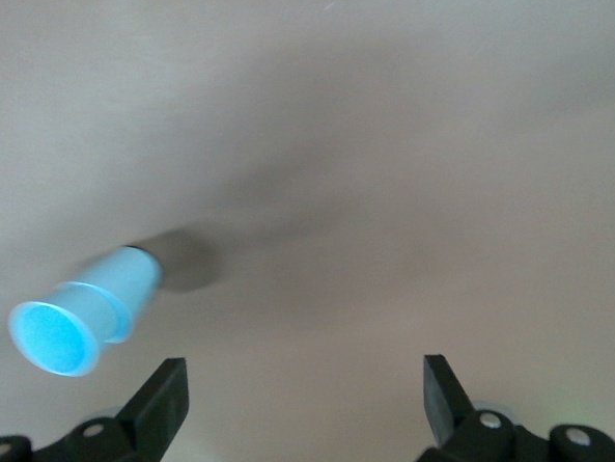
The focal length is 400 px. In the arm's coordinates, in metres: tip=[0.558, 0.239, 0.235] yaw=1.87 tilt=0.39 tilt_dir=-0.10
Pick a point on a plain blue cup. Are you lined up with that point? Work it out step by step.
Plain blue cup: at (63, 331)
Spot straight below the gripper: (359, 161)
Error right in the image ≈ -0.260 m
Error up in the image ≈ -0.132 m
Image right, in the arm's axes = (cos(yaw), sin(yaw)) = (cos(1.87), sin(1.87)) = (-0.295, 0.956)
Image up, in the arm's axes = (-sin(yaw), cos(yaw)) = (-0.956, -0.295)
Move = error right * image right + error up * image up = -0.260 * (-0.295, 0.956) + (-0.132) * (-0.956, -0.295) = (0.203, -0.210) m
Target = tip + move = (0.558, 0.239) + (0.203, -0.210) = (0.761, 0.029) m
Length of the move = sqrt(0.203^2 + (-0.210)^2) = 0.292 m
Lined up (within 0.02 m)? 0.292 >= 0.02, so no
